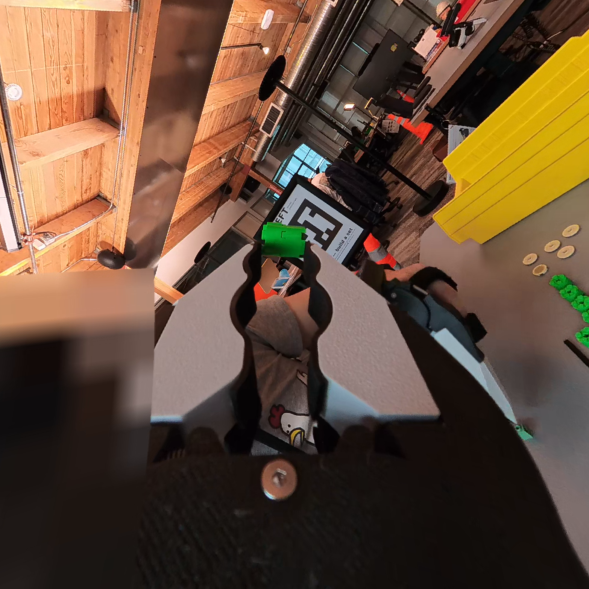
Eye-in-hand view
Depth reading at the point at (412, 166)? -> 4.50 m
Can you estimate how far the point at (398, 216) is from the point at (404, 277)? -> 3.54 m
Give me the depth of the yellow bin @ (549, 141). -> 0.38 m
